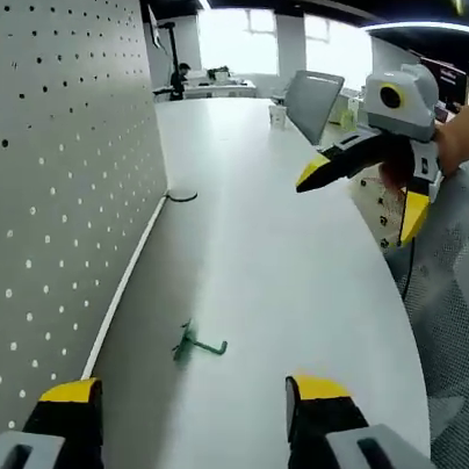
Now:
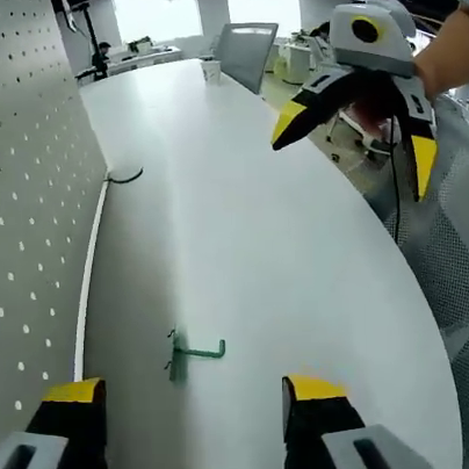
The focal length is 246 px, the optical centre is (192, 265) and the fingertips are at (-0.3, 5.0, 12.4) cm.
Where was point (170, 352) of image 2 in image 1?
[180, 338]
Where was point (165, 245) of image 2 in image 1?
[200, 259]
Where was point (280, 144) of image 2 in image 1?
[303, 188]
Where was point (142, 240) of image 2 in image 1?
[182, 252]
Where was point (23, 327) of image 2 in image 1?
[59, 308]
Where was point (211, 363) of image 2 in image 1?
[213, 358]
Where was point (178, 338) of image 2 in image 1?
[190, 330]
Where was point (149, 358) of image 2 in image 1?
[159, 342]
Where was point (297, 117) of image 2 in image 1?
[321, 168]
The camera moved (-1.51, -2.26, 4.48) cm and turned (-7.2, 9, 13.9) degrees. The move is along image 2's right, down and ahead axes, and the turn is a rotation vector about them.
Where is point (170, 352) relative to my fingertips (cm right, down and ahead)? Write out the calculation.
Match in image 1: (180, 338)
Lens distortion: small
Corrected for the turn = (180, 338) rotated by (7.2, -9, -13.9) degrees = (156, 312)
Shift in y = 312 − 352 = -40 px
Pixels from centre = 312 − 265 = 47 px
Depth = (focal length × move down − pixels from centre × move ahead) / shift = (246 × (-2.26) − 47 × 4.48) / (-40) = (-555.96 − 210.56) / (-40) = -766.52 / (-40) = 19.2 cm
Right of the camera ≈ -1.8 cm
Down from the camera ≈ 7.0 cm
From the fingertips = (right, down, depth) − fingertips = (-1.8, 7.0, 19.2) − (-0.3, 5.0, 12.4) = (-1.5, 2.0, 6.8) cm
Between the fingers? no
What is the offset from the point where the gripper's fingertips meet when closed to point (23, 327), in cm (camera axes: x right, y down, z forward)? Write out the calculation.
Match in image 1: (59, 308)
Lens distortion: too large to triangulate
Depth ≈ 13.1 cm
Right of the camera ≈ -11.1 cm
Down from the camera ≈ 4.1 cm
From the fingertips = (right, down, depth) − fingertips = (-11.1, 4.1, 13.1) − (-0.3, 5.0, 12.4) = (-10.8, -0.9, 0.7) cm
Between the fingers? no
